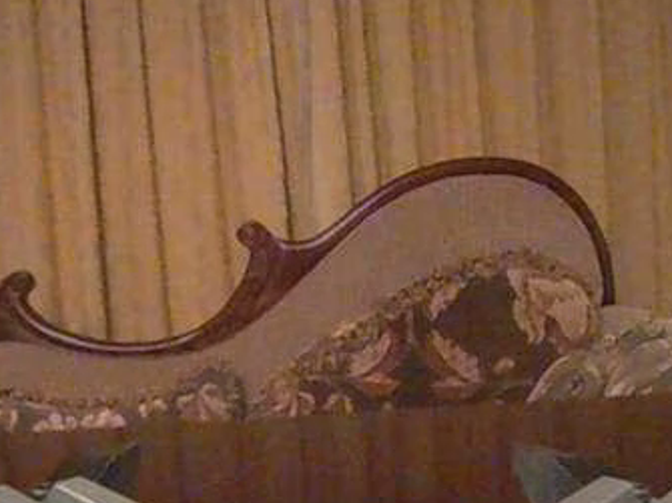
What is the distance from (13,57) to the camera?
89.57 inches

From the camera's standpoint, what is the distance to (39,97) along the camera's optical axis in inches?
89.89

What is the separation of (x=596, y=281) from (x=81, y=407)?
1.155 metres

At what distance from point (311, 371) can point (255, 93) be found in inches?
40.87

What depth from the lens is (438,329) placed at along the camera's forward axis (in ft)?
5.033

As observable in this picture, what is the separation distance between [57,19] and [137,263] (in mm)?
757

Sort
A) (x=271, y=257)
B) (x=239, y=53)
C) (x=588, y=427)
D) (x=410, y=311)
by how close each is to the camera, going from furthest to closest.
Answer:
(x=239, y=53) → (x=271, y=257) → (x=410, y=311) → (x=588, y=427)

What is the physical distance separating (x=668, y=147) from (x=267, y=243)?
1.294 m

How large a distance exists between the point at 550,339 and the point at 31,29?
5.651ft

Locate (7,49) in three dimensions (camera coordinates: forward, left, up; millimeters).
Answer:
(2274, 972, 599)

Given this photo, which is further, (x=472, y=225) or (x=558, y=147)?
(x=558, y=147)

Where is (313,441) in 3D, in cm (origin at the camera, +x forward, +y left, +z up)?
(54.5, 1.6, -13.4)

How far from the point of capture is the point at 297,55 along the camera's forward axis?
7.547ft

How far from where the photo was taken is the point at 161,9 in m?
2.289

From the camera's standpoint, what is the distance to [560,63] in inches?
92.56

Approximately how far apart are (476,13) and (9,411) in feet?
5.521

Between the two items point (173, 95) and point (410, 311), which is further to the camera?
point (173, 95)

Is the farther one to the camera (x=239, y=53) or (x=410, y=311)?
(x=239, y=53)

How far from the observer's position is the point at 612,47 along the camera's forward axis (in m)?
2.351

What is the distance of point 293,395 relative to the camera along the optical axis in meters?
1.525

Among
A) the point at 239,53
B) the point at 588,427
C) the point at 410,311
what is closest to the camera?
the point at 588,427

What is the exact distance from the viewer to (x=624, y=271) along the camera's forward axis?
2397 millimetres

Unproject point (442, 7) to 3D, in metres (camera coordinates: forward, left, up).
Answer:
(2.331, -0.307, 0.713)
